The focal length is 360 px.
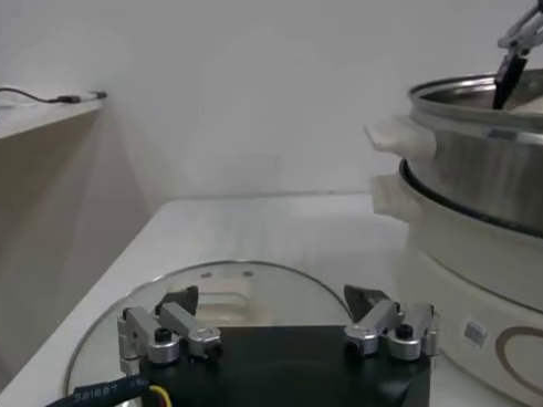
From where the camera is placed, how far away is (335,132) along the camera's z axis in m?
0.656

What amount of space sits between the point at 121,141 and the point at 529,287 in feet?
2.161

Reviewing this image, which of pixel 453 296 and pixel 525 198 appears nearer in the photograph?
pixel 525 198

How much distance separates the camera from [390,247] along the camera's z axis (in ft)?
1.665

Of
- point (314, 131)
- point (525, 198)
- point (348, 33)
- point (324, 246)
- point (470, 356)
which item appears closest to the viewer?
point (525, 198)

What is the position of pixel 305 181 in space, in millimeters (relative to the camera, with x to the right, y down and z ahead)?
(64, -41, 696)

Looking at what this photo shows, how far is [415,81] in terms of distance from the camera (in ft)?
2.022

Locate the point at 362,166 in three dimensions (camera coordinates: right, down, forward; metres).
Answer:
(0.166, -0.068, 0.678)

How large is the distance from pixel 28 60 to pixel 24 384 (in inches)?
22.62

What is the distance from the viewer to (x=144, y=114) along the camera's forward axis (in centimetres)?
66.3

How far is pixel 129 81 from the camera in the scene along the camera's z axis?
642mm

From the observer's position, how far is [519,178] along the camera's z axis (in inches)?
8.77

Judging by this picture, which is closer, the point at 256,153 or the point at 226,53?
the point at 226,53

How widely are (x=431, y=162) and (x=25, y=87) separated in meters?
0.717

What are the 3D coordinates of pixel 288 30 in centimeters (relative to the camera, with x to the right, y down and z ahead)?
(2.7, -28.3, 59.7)

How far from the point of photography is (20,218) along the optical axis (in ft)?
2.467

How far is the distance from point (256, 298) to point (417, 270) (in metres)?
0.178

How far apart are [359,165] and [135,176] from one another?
0.434m

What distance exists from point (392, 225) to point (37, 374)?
1.603ft

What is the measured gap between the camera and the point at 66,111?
1.811 feet

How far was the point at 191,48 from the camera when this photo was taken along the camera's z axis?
0.616 meters

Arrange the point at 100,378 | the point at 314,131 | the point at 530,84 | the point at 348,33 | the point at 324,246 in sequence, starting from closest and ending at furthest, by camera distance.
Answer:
the point at 100,378
the point at 530,84
the point at 324,246
the point at 348,33
the point at 314,131

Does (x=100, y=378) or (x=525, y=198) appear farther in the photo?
(x=100, y=378)
